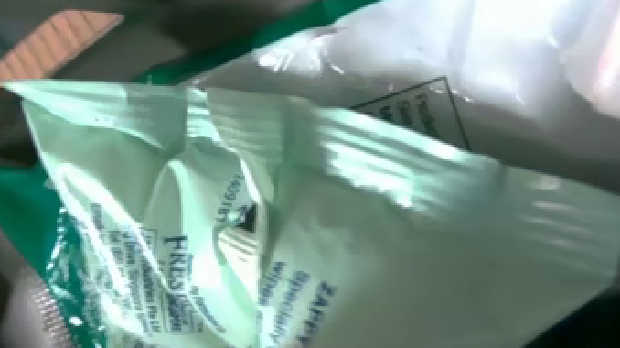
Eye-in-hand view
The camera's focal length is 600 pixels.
The point at [105, 90] from the point at [196, 92], distance, in centimetres? Number only. Answer: 1.5
What's the depth to the point at [196, 92], in centimetres? Number only. Answer: 8.9
Check: the point at [105, 90] nearer than 20 centimeters to camera? Reply YES or NO. Answer: YES
What's the distance from my viewpoint to the point at [218, 315], in centimetres? Number only. Answer: 9.1
How much distance separates the camera from the point at [216, 233], in centimetres? Number only. Answer: 8.8
